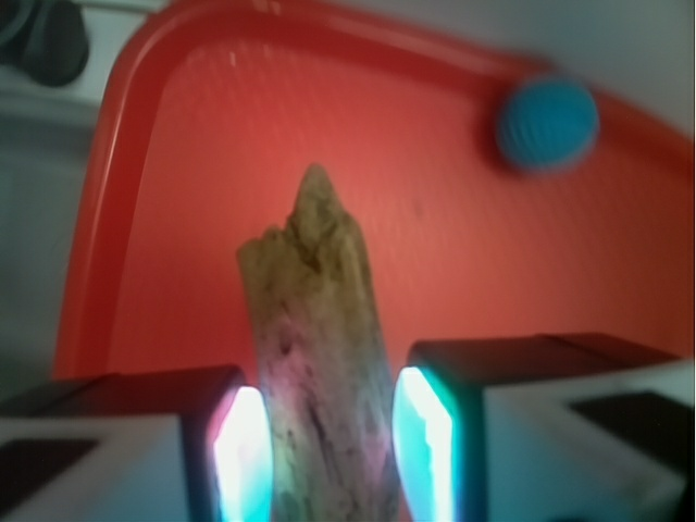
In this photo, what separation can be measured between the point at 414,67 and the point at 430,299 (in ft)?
0.34

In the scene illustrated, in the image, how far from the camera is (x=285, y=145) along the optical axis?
0.16 meters

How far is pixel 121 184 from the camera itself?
0.15 m

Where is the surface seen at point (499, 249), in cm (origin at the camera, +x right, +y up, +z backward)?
(8.0, 0.8, -16.8)

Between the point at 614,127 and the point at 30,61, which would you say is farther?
the point at 614,127

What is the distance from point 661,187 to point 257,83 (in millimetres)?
211

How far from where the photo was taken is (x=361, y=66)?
0.16 meters

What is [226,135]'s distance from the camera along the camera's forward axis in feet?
0.51

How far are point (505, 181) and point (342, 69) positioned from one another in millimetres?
91

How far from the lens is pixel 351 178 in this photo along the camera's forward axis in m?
0.16

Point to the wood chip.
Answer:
(315, 326)

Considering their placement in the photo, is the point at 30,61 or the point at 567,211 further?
the point at 567,211

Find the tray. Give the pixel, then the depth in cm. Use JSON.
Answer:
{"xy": [197, 216], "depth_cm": 15.8}

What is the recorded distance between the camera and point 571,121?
132 mm

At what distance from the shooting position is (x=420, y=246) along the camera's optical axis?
0.543ft

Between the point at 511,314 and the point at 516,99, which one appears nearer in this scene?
the point at 516,99

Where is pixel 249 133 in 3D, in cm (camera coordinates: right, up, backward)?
(-3.6, 5.9, -15.6)

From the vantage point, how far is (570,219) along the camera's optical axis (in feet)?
0.56

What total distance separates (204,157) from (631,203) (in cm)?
21.0
